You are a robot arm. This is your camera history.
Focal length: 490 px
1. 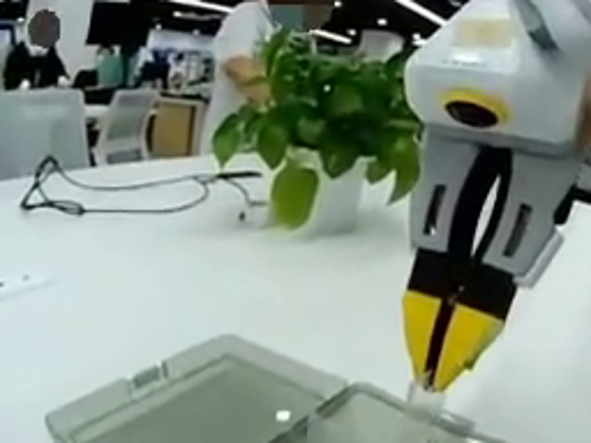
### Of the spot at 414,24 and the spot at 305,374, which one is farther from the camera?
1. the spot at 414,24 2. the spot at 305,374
1.

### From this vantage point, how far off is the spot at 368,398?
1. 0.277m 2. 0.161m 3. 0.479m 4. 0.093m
1.

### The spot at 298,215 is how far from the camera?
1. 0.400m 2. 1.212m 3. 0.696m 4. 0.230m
3.

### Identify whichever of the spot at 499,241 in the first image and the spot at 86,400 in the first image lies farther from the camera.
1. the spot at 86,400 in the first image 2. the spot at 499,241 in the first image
1.

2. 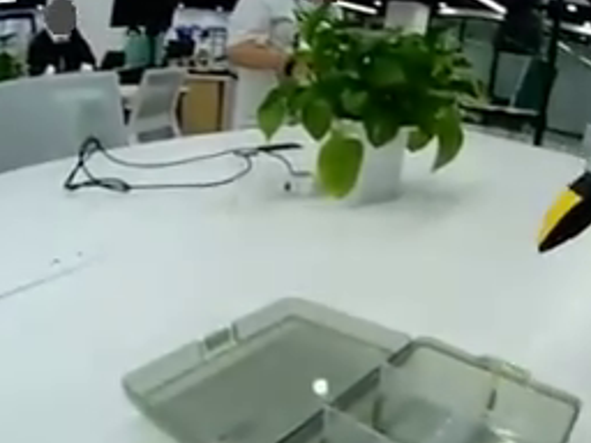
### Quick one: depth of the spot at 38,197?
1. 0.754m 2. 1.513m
1.

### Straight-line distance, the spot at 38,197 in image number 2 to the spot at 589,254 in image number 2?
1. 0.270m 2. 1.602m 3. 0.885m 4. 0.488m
3.

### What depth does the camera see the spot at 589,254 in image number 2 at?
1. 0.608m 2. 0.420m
1.

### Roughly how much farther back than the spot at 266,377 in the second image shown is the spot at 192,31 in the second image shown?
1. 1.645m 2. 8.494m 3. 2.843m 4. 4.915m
4.

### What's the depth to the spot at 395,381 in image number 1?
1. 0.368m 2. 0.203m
1.

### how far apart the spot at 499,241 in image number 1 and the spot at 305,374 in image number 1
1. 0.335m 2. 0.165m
2.

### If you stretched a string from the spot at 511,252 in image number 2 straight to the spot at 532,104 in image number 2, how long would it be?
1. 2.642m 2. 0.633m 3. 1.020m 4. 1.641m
4.

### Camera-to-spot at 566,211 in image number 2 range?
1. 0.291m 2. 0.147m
1.

